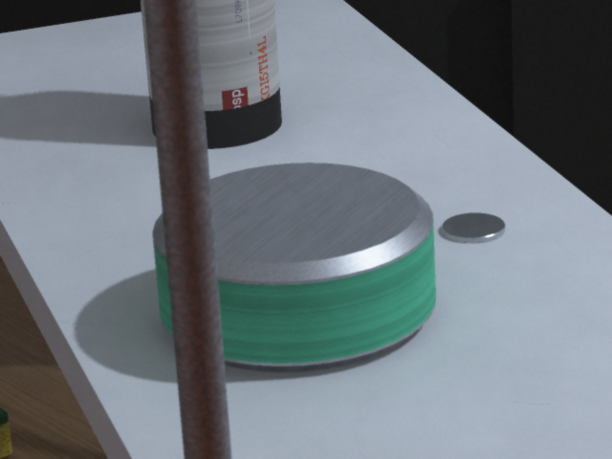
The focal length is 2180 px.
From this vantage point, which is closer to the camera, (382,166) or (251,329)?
(251,329)

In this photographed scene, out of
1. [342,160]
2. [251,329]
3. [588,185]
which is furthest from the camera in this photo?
[588,185]

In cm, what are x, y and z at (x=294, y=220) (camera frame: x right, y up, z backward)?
(-0.4, 0.3, -65.1)

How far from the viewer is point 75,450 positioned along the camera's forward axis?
47.12 inches

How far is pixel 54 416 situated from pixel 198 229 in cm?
77.8

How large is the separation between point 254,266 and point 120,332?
0.064m

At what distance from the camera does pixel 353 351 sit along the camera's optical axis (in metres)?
0.633

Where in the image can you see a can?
[315,265]

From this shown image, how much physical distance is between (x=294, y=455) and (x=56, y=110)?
29.8cm

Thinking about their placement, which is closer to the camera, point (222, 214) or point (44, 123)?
point (222, 214)

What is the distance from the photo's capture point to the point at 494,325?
657mm

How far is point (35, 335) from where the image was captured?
52.49 inches

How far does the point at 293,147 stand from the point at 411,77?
0.084m

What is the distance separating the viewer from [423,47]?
1.121 m

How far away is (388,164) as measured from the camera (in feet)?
2.563

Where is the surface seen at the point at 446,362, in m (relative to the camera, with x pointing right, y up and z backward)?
(0.041, -0.039, -0.637)

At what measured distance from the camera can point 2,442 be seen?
1186 millimetres

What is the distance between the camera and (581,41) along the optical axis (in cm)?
108.5
